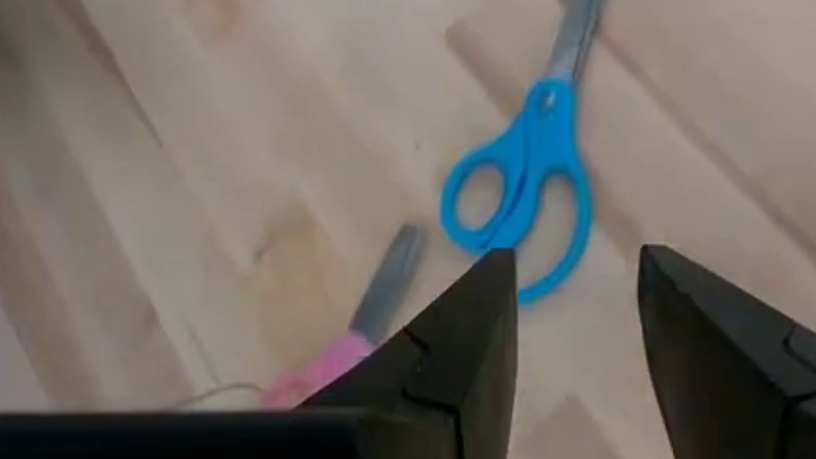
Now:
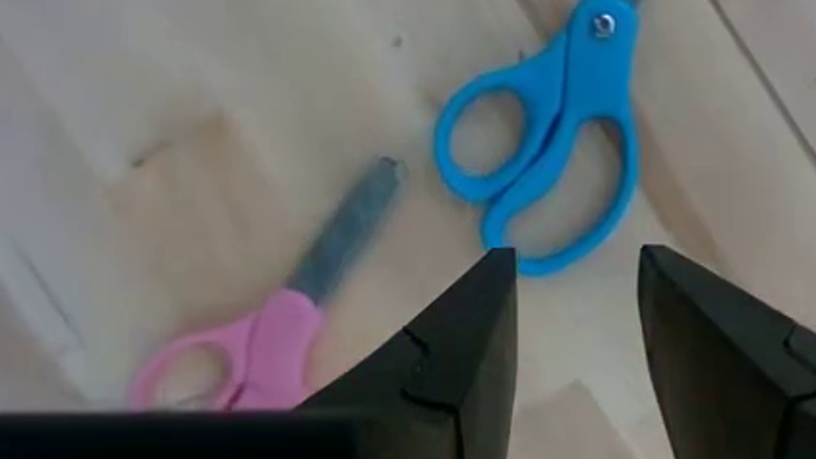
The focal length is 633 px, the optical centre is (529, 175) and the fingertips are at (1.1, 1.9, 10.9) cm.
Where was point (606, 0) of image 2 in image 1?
[548, 83]
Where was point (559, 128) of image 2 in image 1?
[526, 182]
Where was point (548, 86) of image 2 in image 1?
[514, 152]
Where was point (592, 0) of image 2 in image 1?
[539, 85]
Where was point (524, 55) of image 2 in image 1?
[497, 134]
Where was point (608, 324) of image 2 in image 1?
[593, 341]
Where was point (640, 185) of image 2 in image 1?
[595, 218]
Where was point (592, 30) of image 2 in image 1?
[541, 105]
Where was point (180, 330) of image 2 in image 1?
[283, 374]
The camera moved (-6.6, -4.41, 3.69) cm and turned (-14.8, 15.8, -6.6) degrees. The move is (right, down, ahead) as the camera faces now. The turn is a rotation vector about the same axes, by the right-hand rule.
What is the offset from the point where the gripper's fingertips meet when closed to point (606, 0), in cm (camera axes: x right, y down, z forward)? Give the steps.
In image 1: (548, 83)
Lens distortion: small
Without the rotation = (548, 83) rotated by (14.8, -15.8, 6.6) degrees = (386, -108)
Shift in x = 386 - 606 = -220 px
Pixels from centre = 386 - 529 = -143 px
Depth = (focal length · move right - pixels from centre · move ahead) / shift = (633 · (-6.6) - (-143) · 3.69) / (-220) = (-4177.8 - (-527.67)) / (-220) = -3650.13 / (-220) = 16.6 cm
Right of the camera = (x - centre x) · depth / focal length = (606 - 529) · 16.6 / 633 = 2.0 cm
Down from the camera = (y - centre y) · depth / focal length = (0 - 175) · 16.6 / 633 = -4.6 cm
From the fingertips = (right, down, depth) - fingertips = (2.0, -4.6, 16.6) - (1.1, 1.9, 10.9) = (0.9, -6.5, 5.7) cm
Is that point where the fingertips would close? no
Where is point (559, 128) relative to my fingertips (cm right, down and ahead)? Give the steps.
In image 1: (526, 182)
Lens distortion: small
Without the rotation = (526, 182) rotated by (14.8, -15.8, 6.6) degrees = (352, 0)
Shift in x = 352 - 559 = -207 px
Pixels from centre = 352 - 529 = -177 px
Depth = (focal length · move right - pixels from centre · move ahead) / shift = (633 · (-6.6) - (-177) · 3.69) / (-207) = (-4177.8 - (-653.13)) / (-207) = -3524.67 / (-207) = 17.0 cm
Right of the camera = (x - centre x) · depth / focal length = (559 - 529) · 17.0 / 633 = 0.8 cm
Down from the camera = (y - centre y) · depth / focal length = (128 - 175) · 17.0 / 633 = -1.3 cm
From the fingertips = (right, down, depth) - fingertips = (0.8, -1.3, 17.0) - (1.1, 1.9, 10.9) = (-0.3, -3.2, 6.1) cm
Is that point where the fingertips would close? no
